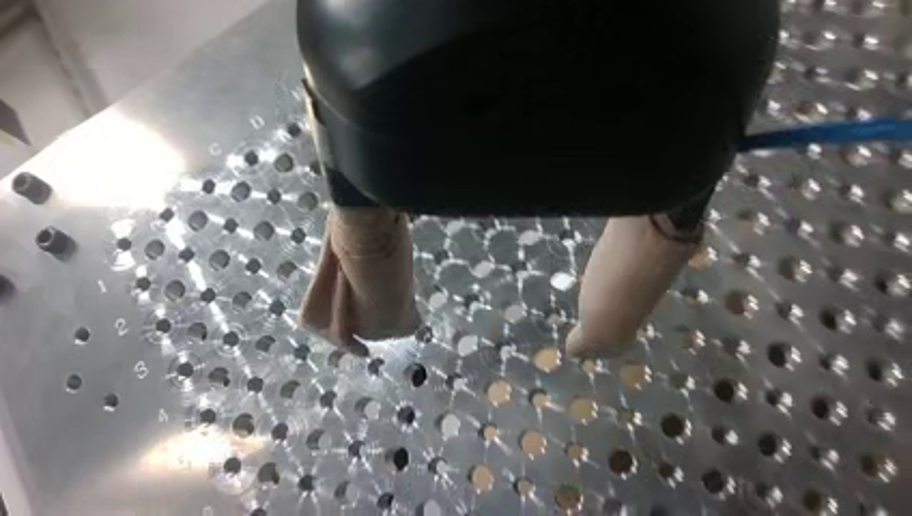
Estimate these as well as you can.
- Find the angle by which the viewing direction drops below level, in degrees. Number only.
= 70
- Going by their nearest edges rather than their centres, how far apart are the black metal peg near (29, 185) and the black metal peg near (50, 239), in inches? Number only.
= 0.6
